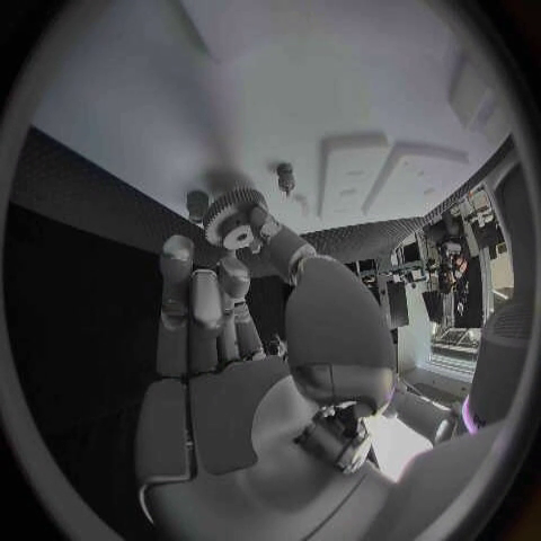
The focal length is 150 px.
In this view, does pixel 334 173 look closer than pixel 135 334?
Yes

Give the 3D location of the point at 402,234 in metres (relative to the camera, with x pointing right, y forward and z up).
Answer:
(0.351, 0.296, 0.072)

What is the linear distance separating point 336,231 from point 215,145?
0.810 ft

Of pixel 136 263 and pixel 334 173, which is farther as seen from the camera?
pixel 136 263

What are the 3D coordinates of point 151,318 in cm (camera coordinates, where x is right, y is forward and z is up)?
(-51.0, 54.9, -17.2)

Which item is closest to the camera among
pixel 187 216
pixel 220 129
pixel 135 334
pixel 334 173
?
pixel 220 129

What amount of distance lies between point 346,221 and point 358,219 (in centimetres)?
2.2

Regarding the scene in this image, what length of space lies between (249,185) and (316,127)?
0.07 meters

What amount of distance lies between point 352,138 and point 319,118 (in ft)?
0.10

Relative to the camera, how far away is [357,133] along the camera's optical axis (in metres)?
0.08

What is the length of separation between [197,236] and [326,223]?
0.691 feet

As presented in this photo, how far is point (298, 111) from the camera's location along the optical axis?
7.3cm

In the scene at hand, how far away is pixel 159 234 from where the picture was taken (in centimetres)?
20.6

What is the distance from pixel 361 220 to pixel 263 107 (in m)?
0.22

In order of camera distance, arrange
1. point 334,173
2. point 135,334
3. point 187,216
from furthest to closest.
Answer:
point 135,334
point 187,216
point 334,173

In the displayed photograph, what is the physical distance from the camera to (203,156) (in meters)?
0.10

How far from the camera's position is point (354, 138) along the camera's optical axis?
86 mm

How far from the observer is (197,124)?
73 millimetres

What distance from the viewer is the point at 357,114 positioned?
0.07m

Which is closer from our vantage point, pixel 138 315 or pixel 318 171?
pixel 318 171

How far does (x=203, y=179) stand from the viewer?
119mm

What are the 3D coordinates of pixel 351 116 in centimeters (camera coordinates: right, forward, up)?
(5.5, 7.2, 8.1)

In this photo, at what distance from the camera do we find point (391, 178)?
0.12m
